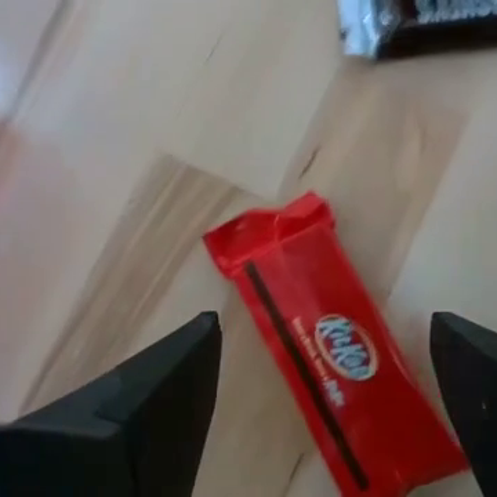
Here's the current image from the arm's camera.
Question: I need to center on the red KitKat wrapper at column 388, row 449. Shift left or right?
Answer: right

